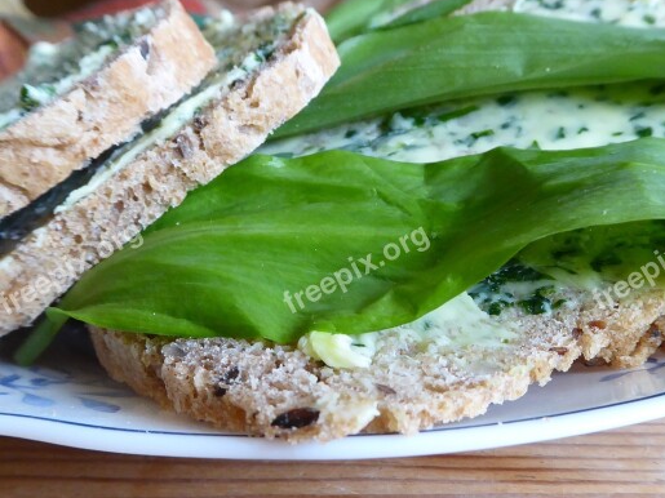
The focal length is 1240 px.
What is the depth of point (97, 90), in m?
0.252
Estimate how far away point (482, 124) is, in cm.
27.2
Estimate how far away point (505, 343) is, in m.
0.227
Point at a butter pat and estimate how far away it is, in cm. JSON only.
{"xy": [333, 350], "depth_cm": 22.3}
